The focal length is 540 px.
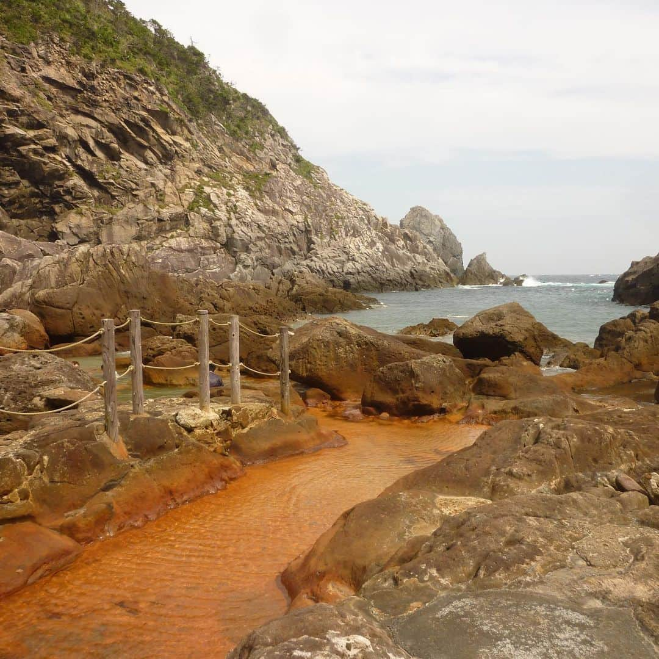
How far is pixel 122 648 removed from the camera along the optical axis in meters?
4.08

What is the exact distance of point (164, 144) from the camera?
150 feet

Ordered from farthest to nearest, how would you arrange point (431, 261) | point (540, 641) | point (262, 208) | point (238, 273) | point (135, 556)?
point (431, 261), point (262, 208), point (238, 273), point (135, 556), point (540, 641)

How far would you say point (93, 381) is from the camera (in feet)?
36.4

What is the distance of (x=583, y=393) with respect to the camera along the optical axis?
13.9 metres

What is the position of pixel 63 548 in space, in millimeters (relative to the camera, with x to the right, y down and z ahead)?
(-2711, 2227, 5473)

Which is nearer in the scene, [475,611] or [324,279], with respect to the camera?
[475,611]

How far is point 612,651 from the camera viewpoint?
239 centimetres

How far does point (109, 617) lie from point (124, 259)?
2126cm

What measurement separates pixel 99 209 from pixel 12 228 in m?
6.00

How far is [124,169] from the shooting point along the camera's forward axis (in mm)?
42188

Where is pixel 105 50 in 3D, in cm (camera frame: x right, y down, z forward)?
(-1907, -2369, 4572)

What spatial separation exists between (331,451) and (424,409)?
304 cm

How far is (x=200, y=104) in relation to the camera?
55.2 meters

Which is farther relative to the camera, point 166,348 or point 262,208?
point 262,208

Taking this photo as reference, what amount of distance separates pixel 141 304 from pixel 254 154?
39044 millimetres

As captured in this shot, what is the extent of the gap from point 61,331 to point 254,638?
65.8 ft

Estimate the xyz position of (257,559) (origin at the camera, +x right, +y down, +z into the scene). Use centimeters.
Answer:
(-74, 234, 547)

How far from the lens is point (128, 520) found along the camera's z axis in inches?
245

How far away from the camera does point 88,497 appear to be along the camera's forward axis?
245 inches

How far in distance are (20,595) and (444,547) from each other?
391 centimetres

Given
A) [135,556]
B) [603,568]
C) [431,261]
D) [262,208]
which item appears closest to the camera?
[603,568]

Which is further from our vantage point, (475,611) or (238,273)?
(238,273)
